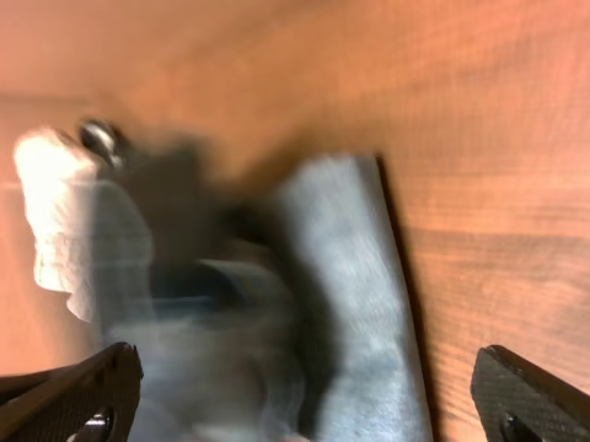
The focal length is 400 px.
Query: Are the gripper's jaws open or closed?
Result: They're open.
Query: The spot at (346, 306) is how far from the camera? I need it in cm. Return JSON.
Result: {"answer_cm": 24.7}
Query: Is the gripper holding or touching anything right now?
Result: The gripper doesn't appear to be holding anything, though its left finger is close to or against the grey fabric-like item.
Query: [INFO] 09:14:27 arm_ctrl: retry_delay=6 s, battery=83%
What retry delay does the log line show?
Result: 6 s
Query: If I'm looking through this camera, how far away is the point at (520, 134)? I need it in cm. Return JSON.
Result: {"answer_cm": 17.8}
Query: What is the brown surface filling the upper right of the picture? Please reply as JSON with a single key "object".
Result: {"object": "wooden tabletop"}
